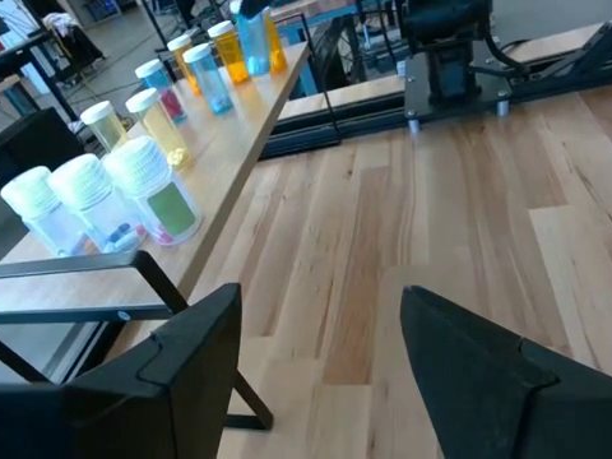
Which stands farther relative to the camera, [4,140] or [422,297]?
[4,140]

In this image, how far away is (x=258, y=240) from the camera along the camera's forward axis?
474 mm

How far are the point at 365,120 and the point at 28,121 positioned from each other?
2975mm

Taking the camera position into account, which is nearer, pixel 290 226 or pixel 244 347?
pixel 244 347

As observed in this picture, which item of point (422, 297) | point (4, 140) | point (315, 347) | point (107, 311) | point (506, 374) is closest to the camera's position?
point (506, 374)

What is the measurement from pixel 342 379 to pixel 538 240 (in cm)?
19.8

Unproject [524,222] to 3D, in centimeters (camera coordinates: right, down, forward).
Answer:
(19.1, -0.6, 36.6)

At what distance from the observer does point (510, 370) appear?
0.07m

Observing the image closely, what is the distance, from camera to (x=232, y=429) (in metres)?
0.30

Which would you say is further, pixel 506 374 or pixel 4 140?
pixel 4 140

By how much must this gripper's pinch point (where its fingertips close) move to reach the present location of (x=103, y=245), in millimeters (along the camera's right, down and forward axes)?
(-136, -10, 150)

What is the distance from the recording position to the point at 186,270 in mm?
228

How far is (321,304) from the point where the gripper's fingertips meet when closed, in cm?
26.5

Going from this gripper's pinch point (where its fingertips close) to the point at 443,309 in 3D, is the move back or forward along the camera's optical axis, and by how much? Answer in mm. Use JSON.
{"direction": "back", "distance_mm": 20}

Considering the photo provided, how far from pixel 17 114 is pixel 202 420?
424.6 cm

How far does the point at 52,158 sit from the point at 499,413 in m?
3.35

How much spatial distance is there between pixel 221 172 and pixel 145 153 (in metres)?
0.09

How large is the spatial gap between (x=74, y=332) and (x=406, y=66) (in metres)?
0.58

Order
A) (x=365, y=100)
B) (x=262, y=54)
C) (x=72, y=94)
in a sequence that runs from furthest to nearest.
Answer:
(x=72, y=94), (x=365, y=100), (x=262, y=54)

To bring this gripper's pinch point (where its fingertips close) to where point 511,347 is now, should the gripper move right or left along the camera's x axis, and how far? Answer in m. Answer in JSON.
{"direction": "right", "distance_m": 0.029}

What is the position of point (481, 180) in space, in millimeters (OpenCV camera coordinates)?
(178, -50, 426)

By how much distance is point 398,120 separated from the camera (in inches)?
21.93

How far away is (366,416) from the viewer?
280mm

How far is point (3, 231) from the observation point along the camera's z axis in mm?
2854

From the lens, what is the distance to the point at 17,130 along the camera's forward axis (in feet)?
8.70

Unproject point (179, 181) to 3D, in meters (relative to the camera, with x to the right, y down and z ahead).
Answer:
(-0.075, -0.028, 0.243)

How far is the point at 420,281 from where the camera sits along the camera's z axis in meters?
0.35
